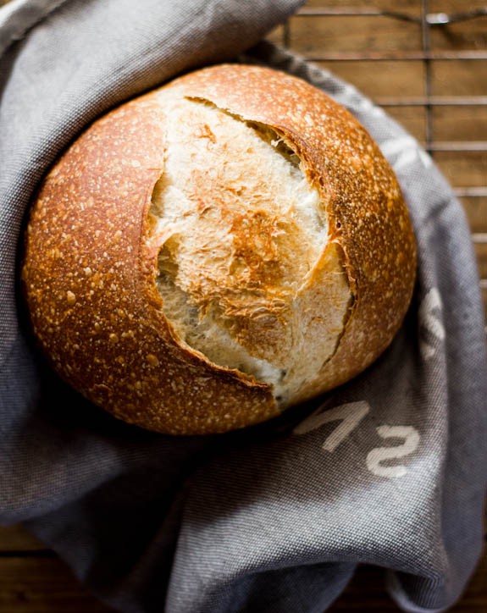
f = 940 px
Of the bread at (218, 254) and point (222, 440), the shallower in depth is the bread at (218, 254).
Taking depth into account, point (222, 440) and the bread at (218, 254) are 0.145 m apart.
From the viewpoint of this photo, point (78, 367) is 0.505 m away.
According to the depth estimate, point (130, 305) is 0.484 m from the camera.
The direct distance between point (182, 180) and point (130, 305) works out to 0.071 m.
